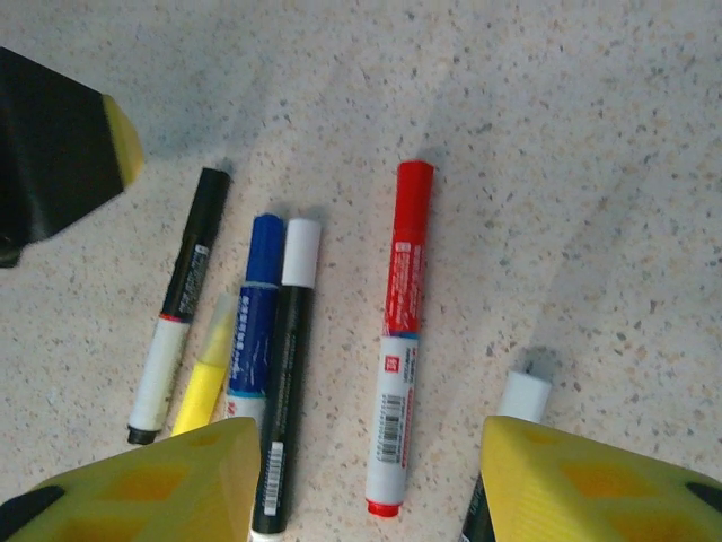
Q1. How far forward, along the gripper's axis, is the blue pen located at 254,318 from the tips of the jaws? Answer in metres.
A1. approx. 0.102 m

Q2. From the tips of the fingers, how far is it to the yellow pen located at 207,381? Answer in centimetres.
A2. approx. 14.1 cm

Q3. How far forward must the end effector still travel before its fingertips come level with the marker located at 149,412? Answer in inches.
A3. approx. 3.8 in

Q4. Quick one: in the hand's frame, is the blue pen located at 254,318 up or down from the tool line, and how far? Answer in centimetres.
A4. down 3.4 cm

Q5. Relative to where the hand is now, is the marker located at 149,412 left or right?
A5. left

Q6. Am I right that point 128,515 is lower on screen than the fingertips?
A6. yes

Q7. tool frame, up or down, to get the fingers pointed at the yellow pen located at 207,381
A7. down

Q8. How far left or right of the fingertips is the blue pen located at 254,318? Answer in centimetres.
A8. left 5.1 cm

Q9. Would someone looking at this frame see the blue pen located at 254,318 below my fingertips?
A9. no

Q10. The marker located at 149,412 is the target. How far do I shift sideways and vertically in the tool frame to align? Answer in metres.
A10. left 0.108 m; down 0.085 m

